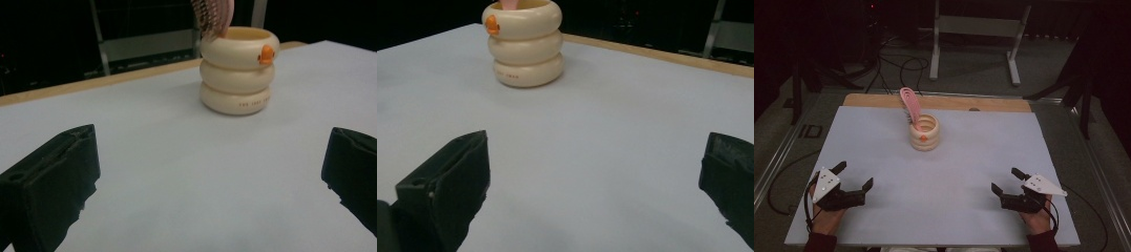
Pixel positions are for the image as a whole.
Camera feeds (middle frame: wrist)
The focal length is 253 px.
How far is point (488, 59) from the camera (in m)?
0.44
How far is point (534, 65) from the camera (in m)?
0.33
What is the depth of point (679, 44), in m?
1.58
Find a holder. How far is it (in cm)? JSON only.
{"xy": [524, 40], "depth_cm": 30.9}
